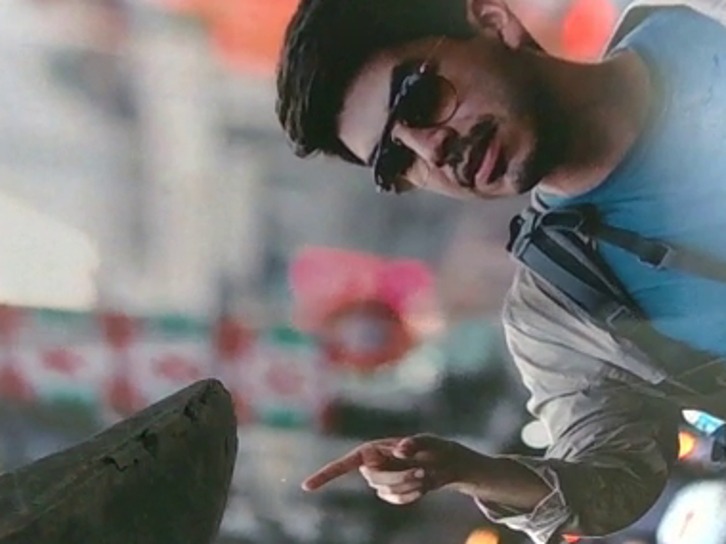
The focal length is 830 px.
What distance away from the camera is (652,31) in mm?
133

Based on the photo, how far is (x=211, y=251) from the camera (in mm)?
161

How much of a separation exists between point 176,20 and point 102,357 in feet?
0.234

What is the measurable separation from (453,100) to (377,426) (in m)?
0.074

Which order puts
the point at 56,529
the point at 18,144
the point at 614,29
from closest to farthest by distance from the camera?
the point at 56,529 → the point at 614,29 → the point at 18,144

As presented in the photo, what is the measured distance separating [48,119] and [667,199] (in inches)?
4.33

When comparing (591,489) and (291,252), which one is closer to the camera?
(291,252)

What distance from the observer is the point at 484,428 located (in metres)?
0.178

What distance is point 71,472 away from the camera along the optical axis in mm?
105

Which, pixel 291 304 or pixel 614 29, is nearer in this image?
pixel 614 29

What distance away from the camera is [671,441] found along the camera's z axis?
0.577 feet

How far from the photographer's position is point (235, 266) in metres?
0.162

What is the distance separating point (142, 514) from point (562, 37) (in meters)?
0.097

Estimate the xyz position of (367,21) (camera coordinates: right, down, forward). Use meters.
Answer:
(0.001, -0.040, 0.137)

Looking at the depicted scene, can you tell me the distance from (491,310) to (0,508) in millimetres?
96

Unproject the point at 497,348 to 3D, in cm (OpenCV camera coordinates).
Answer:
(2.8, 1.6, 16.7)

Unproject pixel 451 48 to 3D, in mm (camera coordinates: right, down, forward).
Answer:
(15, -37, 137)

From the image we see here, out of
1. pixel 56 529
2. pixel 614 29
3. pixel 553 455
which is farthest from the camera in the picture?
pixel 553 455

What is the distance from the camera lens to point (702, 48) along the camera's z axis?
0.133 metres

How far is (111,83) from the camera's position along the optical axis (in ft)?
0.482

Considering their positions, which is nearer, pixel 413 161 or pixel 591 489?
pixel 413 161

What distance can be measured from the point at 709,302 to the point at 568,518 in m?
0.065

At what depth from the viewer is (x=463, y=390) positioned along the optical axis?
17.3 centimetres
